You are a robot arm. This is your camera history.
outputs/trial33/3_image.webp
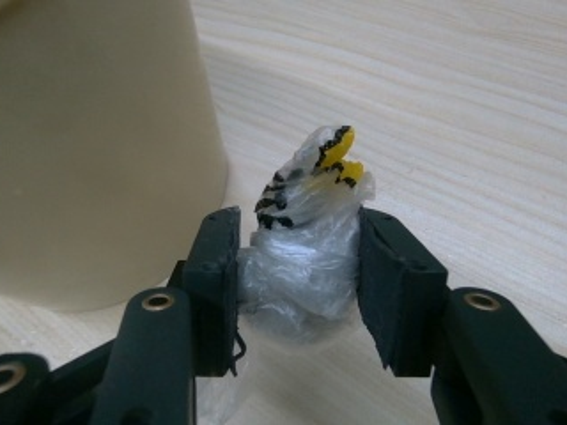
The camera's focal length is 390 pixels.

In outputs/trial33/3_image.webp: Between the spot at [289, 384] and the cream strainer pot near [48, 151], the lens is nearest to the cream strainer pot near [48, 151].
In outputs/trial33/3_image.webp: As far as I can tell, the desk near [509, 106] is eight inches from the camera.
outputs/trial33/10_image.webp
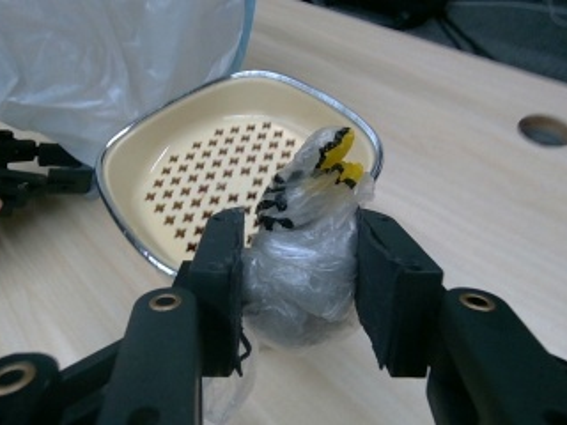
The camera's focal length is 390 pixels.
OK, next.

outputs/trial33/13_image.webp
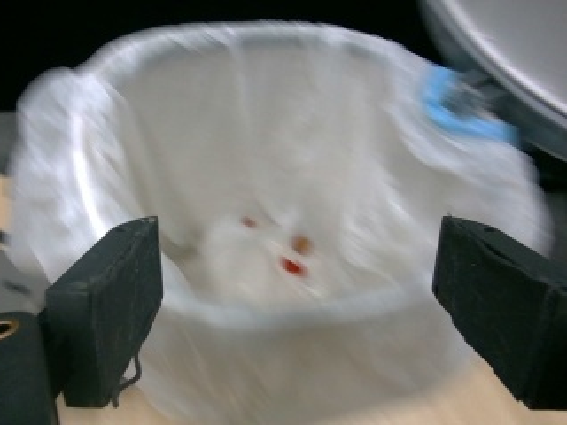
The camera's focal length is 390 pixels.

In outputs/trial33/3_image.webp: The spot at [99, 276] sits six inches from the camera.
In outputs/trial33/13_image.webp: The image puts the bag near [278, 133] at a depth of twelve inches.
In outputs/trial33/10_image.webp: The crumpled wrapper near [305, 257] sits four inches from the camera.
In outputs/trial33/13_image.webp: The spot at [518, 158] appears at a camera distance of eight inches.
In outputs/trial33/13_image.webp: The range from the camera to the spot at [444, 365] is six inches.
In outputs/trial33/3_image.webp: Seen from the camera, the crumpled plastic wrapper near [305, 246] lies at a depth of four inches.
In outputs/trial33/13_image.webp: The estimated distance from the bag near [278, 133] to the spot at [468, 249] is nine inches.
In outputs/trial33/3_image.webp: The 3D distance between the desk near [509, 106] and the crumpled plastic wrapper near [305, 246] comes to seven inches.
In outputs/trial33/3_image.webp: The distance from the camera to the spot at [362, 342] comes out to six inches.
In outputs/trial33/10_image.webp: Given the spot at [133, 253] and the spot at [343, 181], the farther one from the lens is the spot at [133, 253].
